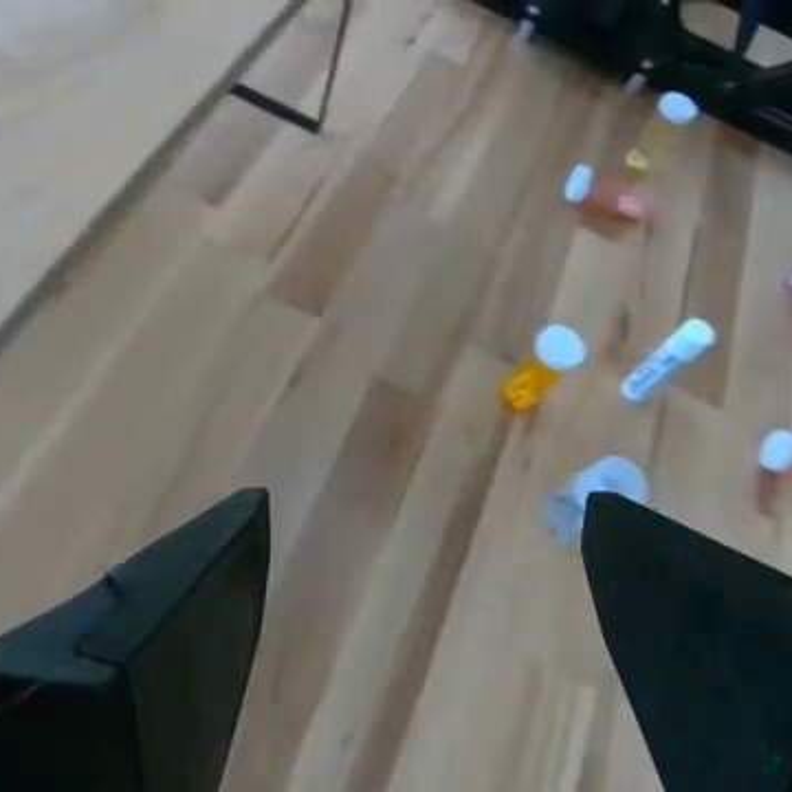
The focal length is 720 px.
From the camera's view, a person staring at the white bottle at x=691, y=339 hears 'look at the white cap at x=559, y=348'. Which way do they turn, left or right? left
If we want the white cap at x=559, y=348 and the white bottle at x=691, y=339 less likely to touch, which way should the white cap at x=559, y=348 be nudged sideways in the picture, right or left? left
